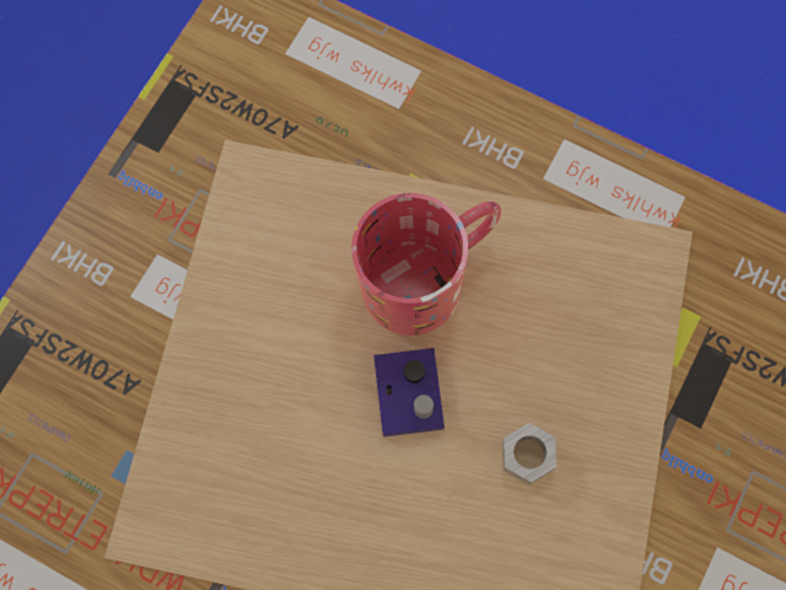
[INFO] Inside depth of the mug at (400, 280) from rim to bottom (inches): 4
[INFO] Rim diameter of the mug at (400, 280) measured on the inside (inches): 3
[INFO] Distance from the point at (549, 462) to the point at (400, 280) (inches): 7
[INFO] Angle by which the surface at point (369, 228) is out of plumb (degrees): 2
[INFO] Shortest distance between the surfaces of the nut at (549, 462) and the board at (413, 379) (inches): 2
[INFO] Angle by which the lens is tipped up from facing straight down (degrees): 17
